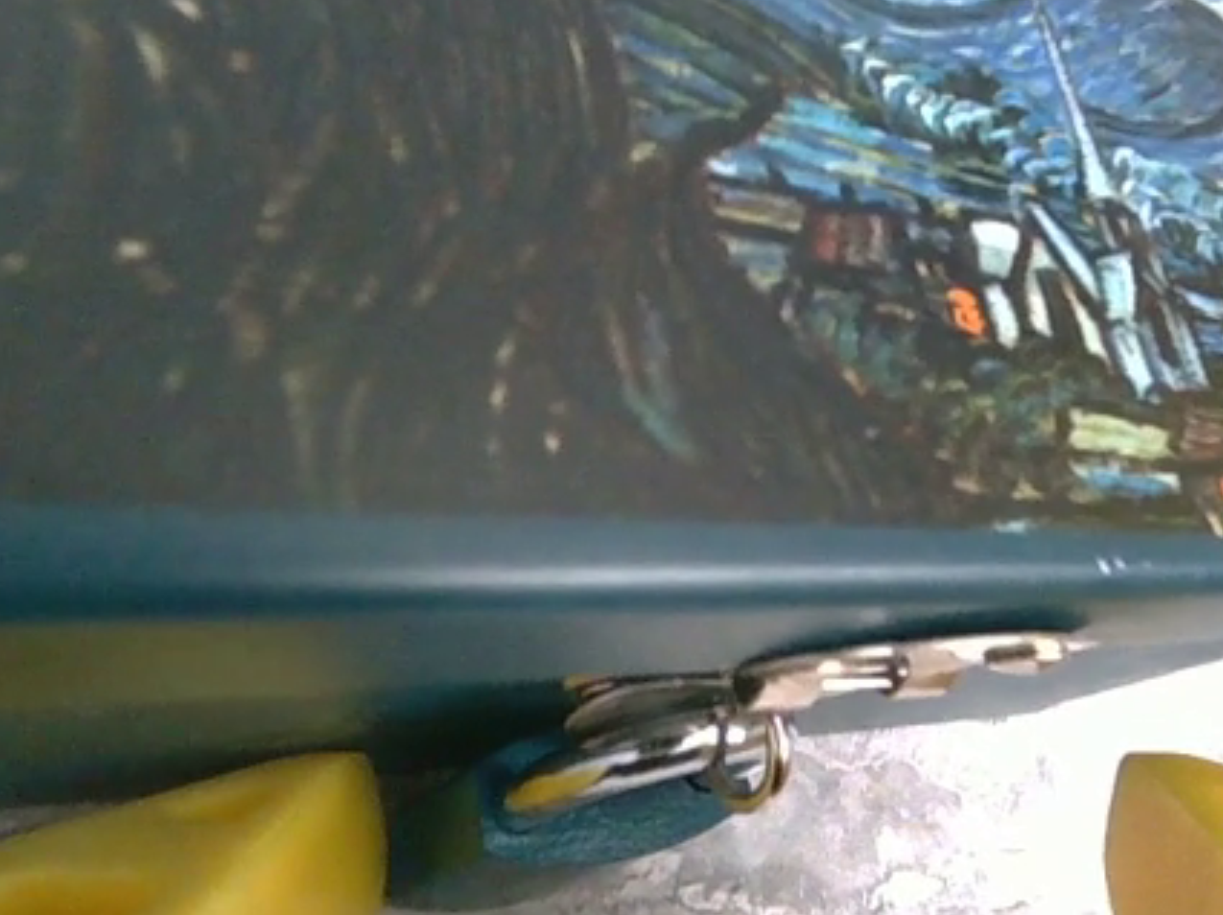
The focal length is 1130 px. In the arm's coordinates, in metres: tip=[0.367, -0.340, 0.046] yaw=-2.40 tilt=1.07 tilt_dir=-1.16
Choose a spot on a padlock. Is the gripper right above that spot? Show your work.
Padlock: pixel (631, 772)
Going straight down, the gripper lands at: (605, 860)
Gap right in the image ≈ -0.014 m (as if seen from straight overhead; perspective puts the point's pixel right of the landing spot)
Gap up in the image ≈ 0.001 m
Image right, in the arm's axes = (cos(yaw), sin(yaw)) = (cos(-2.40), sin(-2.40)) = (-0.737, -0.675)
Image up, in the arm's axes = (-sin(yaw), cos(yaw)) = (0.675, -0.737)
Move = gap right × image right + gap up × image up = -0.014 × (-0.737, -0.675) + 0.001 × (0.675, -0.737) = (0.011, 0.009) m
Target = tip + move = (0.367, -0.340) + (0.011, 0.009) = (0.378, -0.331) m
Distance to move = √(0.011² + 0.009²) = 0.014 m
Lined up (within 0.02 m)? 0.014 < 0.02, so yes
